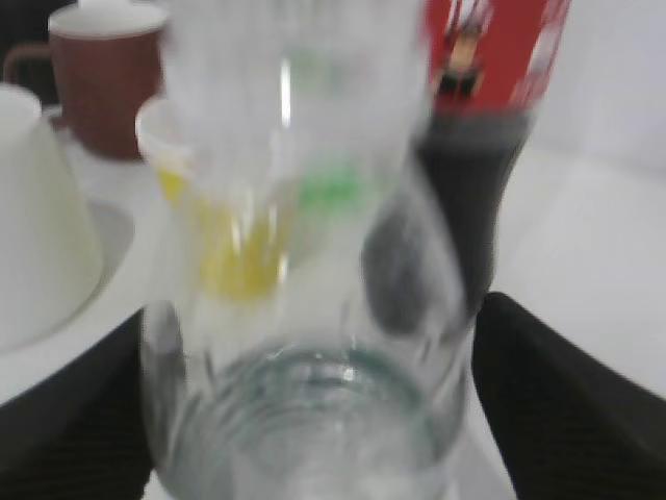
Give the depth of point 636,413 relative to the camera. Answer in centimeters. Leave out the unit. 7.3
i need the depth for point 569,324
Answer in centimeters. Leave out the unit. 28.4
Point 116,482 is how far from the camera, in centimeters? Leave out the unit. 8.8
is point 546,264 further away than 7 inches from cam yes
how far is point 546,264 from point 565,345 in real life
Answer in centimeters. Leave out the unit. 24.8
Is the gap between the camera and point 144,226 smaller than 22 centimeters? no
